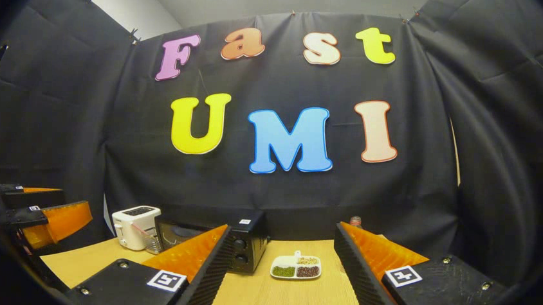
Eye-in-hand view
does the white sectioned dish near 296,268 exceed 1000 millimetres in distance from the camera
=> No
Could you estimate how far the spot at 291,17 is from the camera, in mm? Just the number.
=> 970
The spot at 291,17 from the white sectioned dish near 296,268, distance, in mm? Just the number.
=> 1372
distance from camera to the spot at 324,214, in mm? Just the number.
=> 796
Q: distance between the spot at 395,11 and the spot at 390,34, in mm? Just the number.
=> 495
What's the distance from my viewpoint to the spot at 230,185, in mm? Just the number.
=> 865
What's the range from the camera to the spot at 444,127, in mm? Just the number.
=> 693
